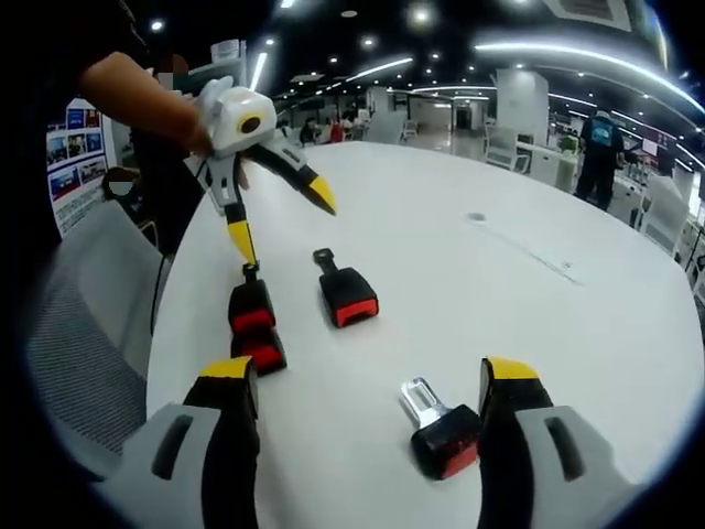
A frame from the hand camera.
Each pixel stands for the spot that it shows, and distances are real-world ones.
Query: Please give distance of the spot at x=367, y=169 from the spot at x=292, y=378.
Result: 32.1 in
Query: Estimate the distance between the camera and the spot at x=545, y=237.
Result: 14.7 in
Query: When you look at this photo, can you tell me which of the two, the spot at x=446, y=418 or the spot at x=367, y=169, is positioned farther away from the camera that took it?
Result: the spot at x=367, y=169
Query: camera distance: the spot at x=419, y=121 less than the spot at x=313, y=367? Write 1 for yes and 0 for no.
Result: 0
